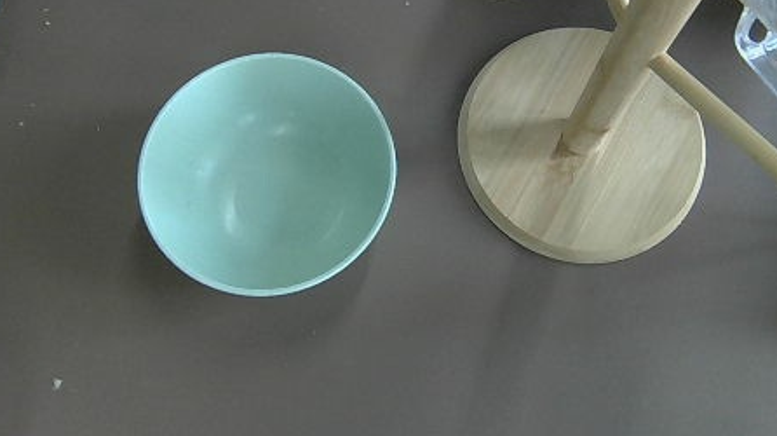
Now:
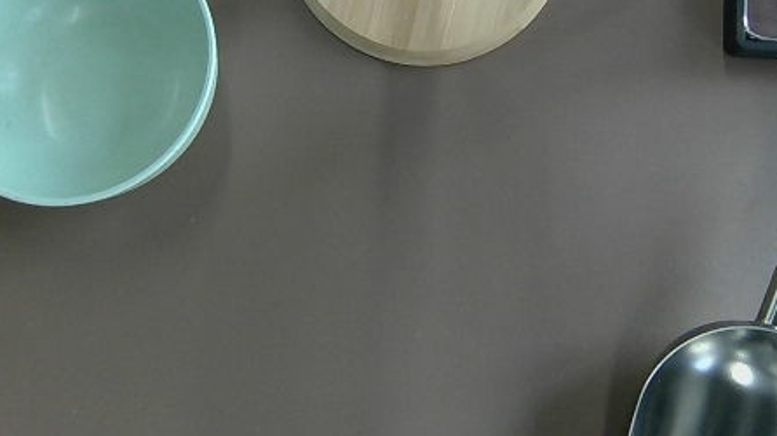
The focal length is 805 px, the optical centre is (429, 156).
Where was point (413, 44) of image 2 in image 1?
[548, 237]
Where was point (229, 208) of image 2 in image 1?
[348, 331]
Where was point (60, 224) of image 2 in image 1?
[199, 300]
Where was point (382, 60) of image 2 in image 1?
[515, 241]
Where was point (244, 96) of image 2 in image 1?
[389, 237]
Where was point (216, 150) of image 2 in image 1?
[352, 277]
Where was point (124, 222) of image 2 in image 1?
[255, 316]
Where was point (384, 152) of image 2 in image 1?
[496, 323]
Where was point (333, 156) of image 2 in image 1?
[451, 312]
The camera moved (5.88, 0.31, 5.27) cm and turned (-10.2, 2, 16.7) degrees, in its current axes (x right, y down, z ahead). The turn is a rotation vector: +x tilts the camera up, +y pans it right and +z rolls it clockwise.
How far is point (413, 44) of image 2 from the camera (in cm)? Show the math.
Same point in image 1: (548, 237)
Lens distortion: small
With the camera's turn undone = (548, 237) rotated by (10.2, -2, -16.7) degrees = (517, 62)
Parallax in x = 517 - 413 = 104 px
Pixels from centre = 517 - 429 = 88 px
Depth = (focal length * move right - pixels from centre * move ahead) / parallax = (805 * 5.88 - 88 * 5.27) / 104 = (4733.4 - 463.76) / 104 = 4269.64 / 104 = 41.1 cm
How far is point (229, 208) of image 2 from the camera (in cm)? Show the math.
Same point in image 1: (348, 331)
Lens distortion: small
With the camera's turn undone = (348, 331) rotated by (10.2, -2, -16.7) degrees = (354, 207)
Parallax in x = 354 - 229 = 125 px
Pixels from centre = 354 - 429 = -75 px
Depth = (focal length * move right - pixels from centre * move ahead) / parallax = (805 * 5.88 - (-75) * 5.27) / 125 = (4733.4 - (-395.25)) / 125 = 5128.65 / 125 = 41.0 cm
